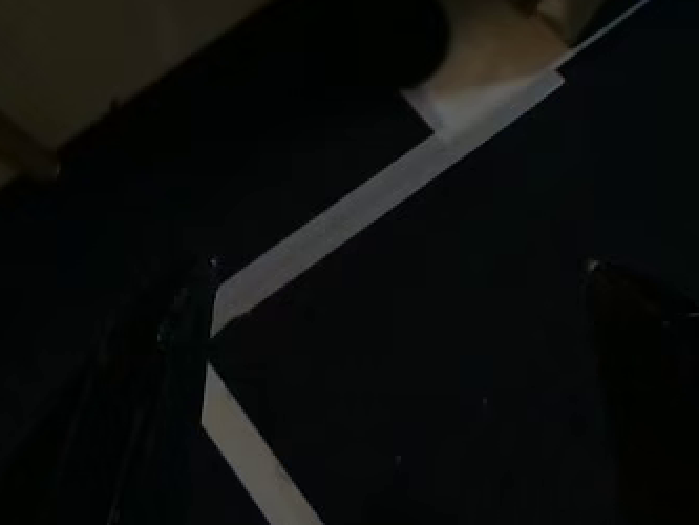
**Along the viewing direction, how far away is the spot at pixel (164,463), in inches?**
Roughly 3.3 in.

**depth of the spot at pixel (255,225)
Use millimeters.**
The camera is 729 mm from the spot at pixel (255,225).

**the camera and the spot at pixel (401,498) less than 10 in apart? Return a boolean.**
false

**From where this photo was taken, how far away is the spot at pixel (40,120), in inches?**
Around 29.3 in.

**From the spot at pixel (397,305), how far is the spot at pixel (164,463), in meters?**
About 0.641 m apart.

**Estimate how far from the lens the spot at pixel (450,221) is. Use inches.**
The camera is 29.0 in from the spot at pixel (450,221).

